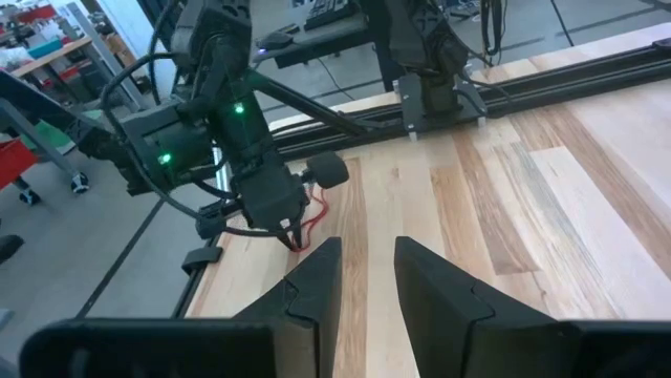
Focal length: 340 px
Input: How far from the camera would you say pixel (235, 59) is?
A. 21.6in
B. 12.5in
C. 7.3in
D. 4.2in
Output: B
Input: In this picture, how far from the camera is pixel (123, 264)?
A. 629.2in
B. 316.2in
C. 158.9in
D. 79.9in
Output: D
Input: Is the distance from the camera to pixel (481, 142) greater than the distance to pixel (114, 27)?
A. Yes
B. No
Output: B
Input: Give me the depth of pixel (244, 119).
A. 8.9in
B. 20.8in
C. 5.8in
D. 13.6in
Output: D
